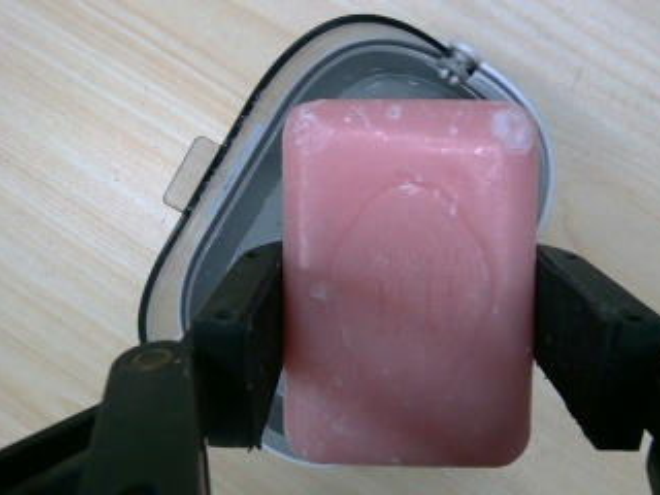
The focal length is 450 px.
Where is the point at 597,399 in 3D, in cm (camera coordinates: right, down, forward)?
(4.3, 2.5, 6.9)

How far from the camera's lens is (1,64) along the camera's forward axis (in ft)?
0.652

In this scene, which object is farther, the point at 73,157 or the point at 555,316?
the point at 73,157

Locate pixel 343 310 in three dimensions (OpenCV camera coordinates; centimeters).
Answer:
(0.3, 1.2, 8.6)

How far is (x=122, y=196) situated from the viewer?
7.72 inches

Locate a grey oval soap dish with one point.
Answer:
(229, 194)

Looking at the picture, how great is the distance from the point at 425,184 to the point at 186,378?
0.167ft

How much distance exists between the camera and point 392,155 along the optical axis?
81 millimetres

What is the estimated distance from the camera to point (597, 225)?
161 mm

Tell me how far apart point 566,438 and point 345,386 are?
13.5 cm

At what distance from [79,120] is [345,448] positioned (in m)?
0.178

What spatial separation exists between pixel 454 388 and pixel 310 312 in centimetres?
3.1

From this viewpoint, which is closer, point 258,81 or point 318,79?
point 318,79

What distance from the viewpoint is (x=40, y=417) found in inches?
8.60

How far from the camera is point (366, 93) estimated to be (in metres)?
0.145

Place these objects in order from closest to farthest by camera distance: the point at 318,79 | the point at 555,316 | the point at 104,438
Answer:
1. the point at 104,438
2. the point at 555,316
3. the point at 318,79

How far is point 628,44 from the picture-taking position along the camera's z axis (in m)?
0.151

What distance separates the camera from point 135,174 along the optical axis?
0.194 m
